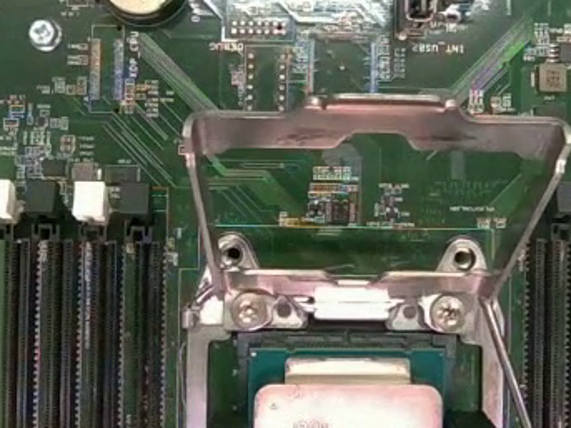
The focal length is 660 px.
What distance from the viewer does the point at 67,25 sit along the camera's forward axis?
0.529ft

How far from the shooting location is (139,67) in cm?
16.1

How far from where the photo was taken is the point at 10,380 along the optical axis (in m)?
0.161

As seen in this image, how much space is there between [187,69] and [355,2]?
0.044m

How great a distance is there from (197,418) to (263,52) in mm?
90

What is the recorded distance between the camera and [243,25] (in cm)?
16.0

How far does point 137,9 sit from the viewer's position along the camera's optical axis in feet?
0.508

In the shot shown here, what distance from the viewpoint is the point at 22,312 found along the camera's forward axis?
160 mm

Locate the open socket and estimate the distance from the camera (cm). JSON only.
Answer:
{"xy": [225, 378], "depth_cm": 16.0}

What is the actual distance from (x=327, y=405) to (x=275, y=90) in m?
0.075

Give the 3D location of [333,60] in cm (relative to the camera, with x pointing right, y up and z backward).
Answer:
(1.2, 3.8, -16.0)

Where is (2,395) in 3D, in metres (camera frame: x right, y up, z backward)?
(-0.067, -0.043, -0.160)

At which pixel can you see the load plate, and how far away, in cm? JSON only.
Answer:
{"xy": [378, 120], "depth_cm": 15.8}

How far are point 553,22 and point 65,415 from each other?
0.153 meters

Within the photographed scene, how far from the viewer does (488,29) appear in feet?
0.522

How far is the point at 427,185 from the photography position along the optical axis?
6.30 inches
